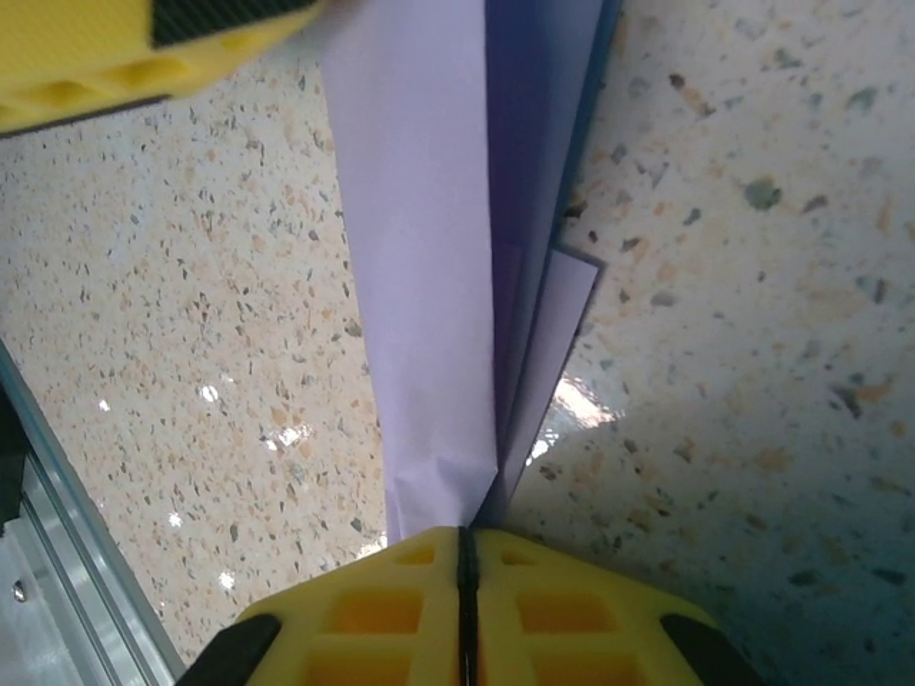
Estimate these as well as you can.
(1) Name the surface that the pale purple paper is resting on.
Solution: A glossy speckled surface
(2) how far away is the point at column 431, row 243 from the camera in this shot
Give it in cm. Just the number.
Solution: 8.5
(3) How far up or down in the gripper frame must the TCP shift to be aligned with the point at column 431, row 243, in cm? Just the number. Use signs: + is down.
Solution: -4.9
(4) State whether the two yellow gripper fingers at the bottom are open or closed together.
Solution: The two yellow fingers are closed together.
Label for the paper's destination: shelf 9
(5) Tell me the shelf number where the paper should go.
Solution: The paper should go on shelf 9.
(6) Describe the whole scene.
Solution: A close-up view shows yellow gripper fingers at the bottom meeting at the end of some pale purple, paper-like material. It lies over a shiny cream surface speckled with grey, green and orange, with another yellow ribbed part at the top left. A metallic rail or frame runs along the lower left edge.
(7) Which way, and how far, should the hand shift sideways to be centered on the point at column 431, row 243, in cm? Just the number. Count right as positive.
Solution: -0.6
